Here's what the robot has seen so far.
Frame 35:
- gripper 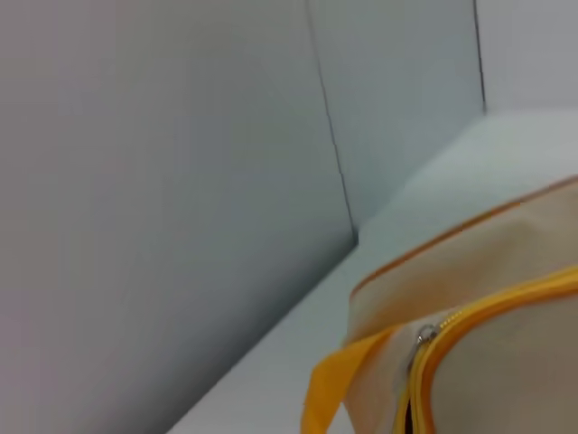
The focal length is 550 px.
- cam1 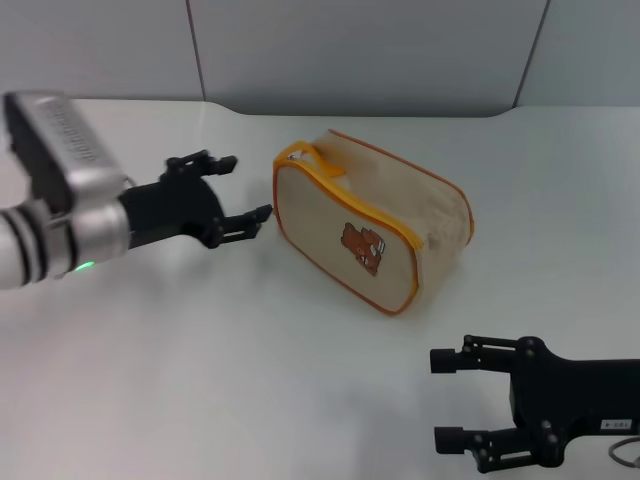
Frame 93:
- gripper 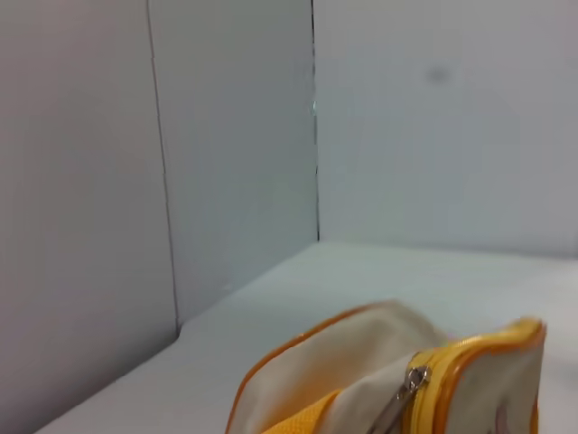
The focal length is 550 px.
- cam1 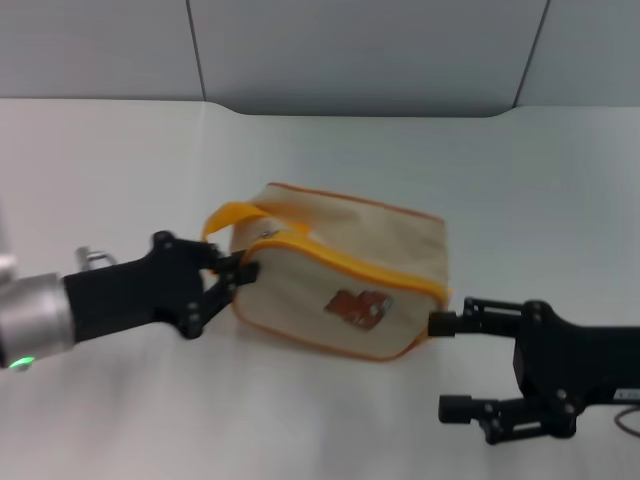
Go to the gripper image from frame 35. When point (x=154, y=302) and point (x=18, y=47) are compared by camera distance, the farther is point (x=154, y=302).
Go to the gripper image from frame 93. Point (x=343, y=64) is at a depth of 90cm.
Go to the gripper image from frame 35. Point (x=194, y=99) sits 41cm from the camera.
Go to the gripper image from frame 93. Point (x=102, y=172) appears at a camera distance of 52cm.
